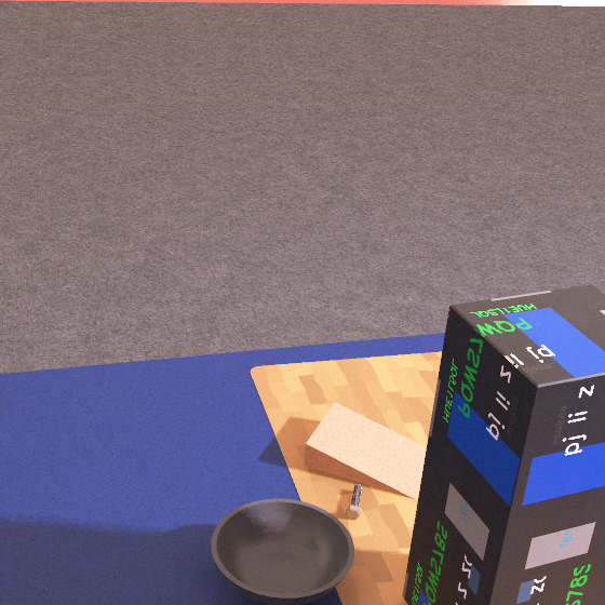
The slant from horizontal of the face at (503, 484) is 90°.
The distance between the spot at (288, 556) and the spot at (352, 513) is 56mm.
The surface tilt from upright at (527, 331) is 90°.
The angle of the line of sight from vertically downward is 62°.
